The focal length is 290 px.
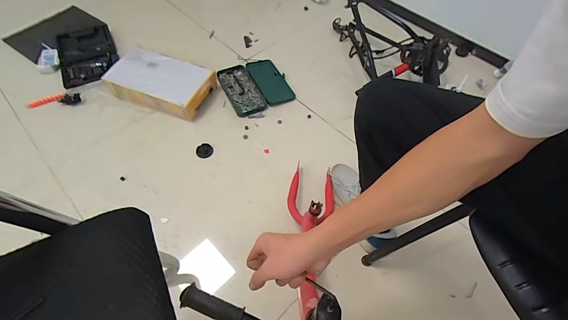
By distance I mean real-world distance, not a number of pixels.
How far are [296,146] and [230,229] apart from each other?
359 mm

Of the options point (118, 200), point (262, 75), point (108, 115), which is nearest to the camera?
point (118, 200)

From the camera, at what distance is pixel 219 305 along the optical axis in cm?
39.4

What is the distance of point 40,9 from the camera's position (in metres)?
1.401

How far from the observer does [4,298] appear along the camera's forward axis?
0.980 ft

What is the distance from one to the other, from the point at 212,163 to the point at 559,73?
2.771 feet

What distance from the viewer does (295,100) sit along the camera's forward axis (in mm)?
1103

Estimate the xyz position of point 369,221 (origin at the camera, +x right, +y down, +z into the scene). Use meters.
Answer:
(0.105, 0.075, 0.352)

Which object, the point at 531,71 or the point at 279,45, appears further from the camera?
the point at 279,45

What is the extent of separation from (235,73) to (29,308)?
979 millimetres

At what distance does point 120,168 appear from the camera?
89.9 centimetres

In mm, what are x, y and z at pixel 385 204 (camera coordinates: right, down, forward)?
(122, 54, 345)

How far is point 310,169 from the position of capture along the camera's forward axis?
3.108 ft

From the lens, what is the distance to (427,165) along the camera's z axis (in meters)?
0.324

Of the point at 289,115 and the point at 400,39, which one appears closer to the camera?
the point at 289,115

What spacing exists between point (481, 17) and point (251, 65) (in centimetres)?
93.4

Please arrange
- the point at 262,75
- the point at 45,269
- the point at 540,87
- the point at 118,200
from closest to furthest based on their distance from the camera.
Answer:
the point at 540,87
the point at 45,269
the point at 118,200
the point at 262,75

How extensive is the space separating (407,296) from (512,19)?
3.572ft

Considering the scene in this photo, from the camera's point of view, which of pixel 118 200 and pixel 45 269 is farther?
pixel 118 200

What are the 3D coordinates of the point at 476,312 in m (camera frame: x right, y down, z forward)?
(0.487, 0.385, 0.726)

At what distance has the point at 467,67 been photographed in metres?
1.229

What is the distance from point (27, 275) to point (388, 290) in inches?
29.14

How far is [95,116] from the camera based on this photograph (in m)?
1.009
